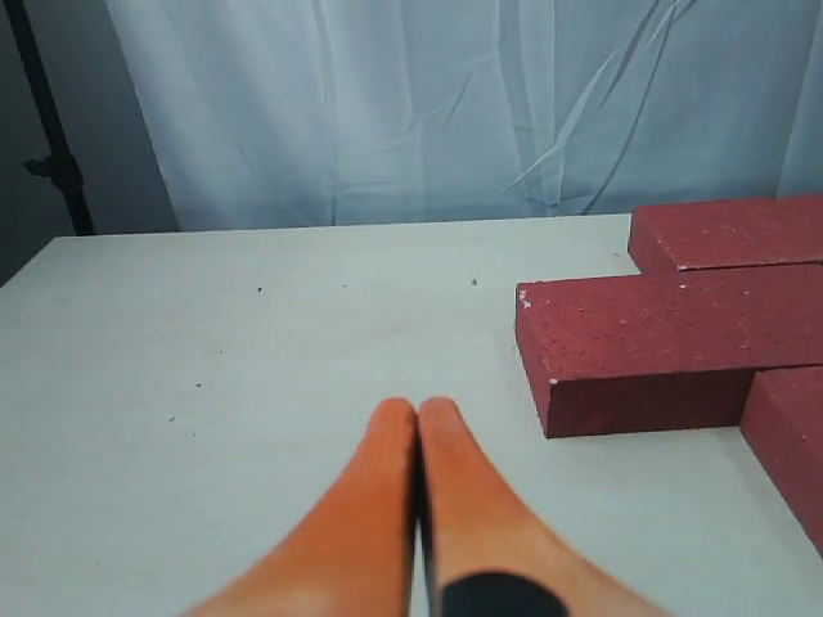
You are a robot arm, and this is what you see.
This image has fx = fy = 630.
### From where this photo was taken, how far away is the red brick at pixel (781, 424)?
371 millimeters

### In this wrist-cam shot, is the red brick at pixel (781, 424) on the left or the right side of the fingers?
right

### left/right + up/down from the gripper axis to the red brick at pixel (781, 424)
right by 214 millimeters, down by 137 millimeters

